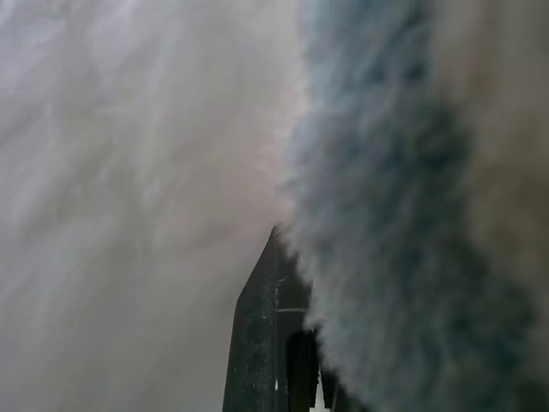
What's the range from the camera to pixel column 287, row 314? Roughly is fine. Around 6 cm
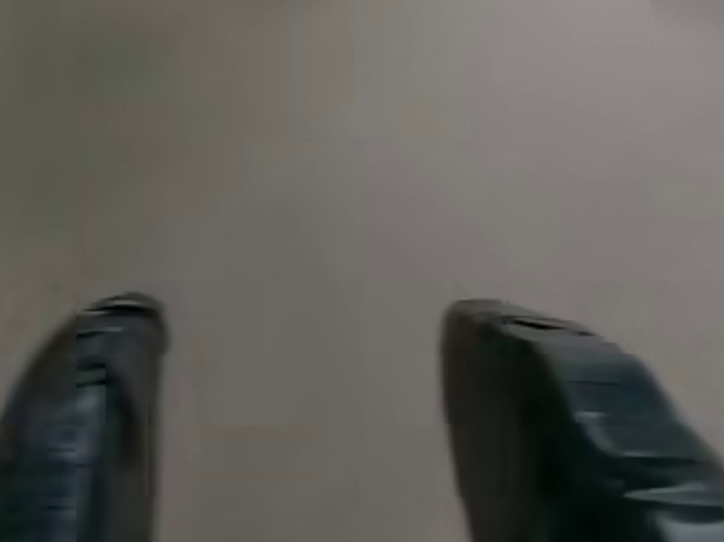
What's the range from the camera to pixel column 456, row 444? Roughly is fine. Around 9 cm
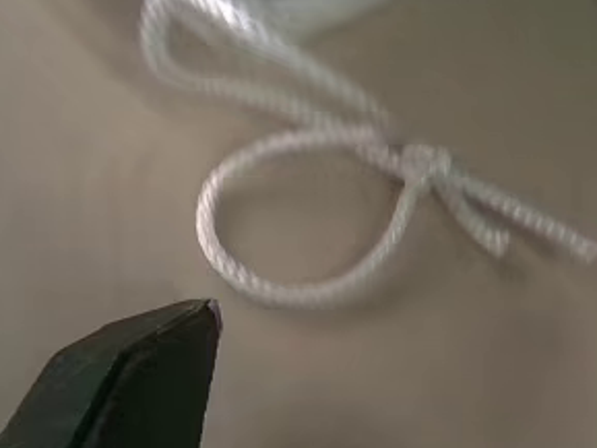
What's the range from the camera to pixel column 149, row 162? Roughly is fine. Around 13 cm
